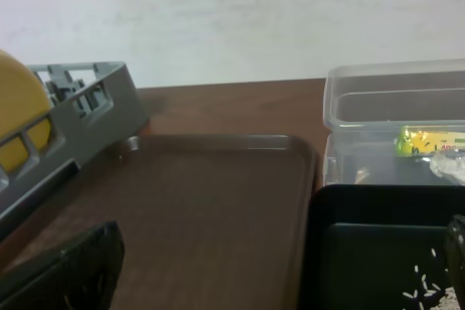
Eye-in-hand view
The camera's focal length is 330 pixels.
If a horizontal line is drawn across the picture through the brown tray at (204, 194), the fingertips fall below it.
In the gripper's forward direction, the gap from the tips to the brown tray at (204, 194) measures 9.1 inches.
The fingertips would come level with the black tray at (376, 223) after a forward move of 6.6 inches.
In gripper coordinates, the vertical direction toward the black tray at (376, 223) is down.
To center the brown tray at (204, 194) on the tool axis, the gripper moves 3.3 inches left and 5.9 inches down.
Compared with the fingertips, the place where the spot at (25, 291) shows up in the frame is lower.
